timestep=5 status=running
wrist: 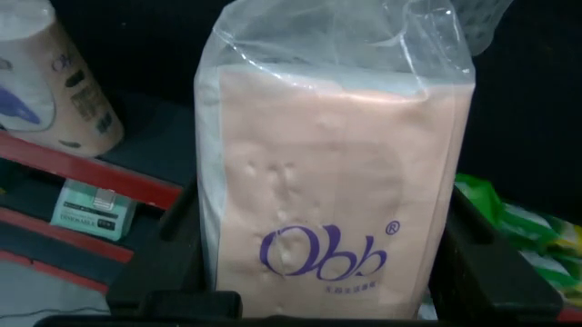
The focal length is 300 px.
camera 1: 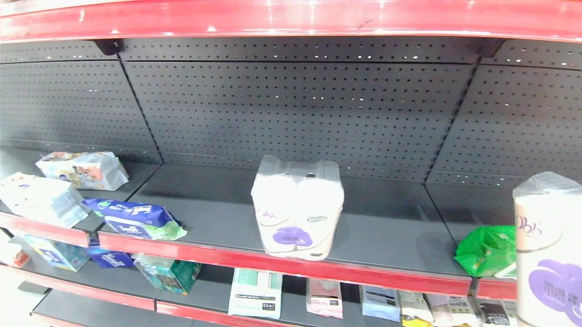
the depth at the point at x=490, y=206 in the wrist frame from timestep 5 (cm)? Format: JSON {"result_cm": 30.1}
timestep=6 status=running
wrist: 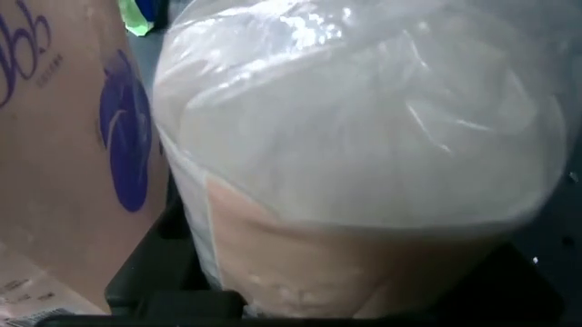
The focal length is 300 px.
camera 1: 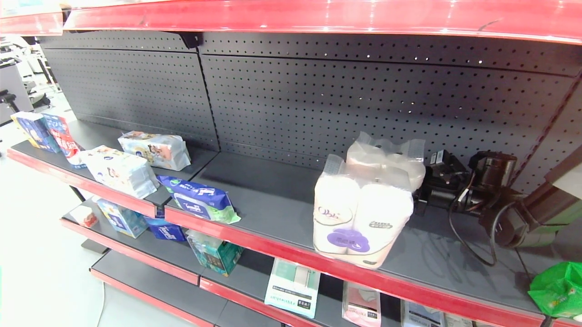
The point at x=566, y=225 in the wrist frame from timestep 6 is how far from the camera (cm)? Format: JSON {"result_cm": 16.3}
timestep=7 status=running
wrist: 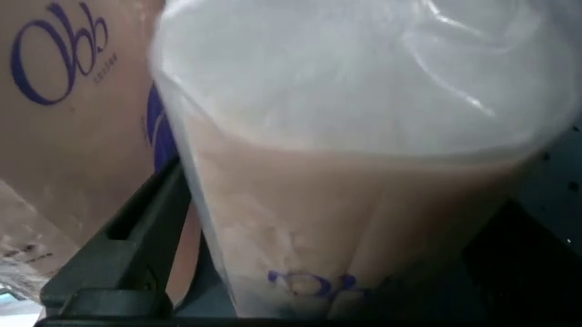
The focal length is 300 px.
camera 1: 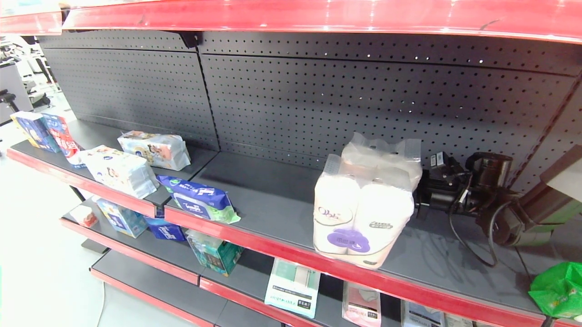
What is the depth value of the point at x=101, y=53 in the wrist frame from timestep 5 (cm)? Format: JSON {"result_cm": 46.7}
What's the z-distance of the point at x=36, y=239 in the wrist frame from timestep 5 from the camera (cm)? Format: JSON {"result_cm": 106.1}
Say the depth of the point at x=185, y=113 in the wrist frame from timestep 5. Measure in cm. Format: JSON {"result_cm": 47.8}
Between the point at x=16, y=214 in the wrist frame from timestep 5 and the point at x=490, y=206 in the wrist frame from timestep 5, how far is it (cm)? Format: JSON {"result_cm": 101.2}
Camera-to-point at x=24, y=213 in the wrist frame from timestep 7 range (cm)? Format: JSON {"result_cm": 10.4}
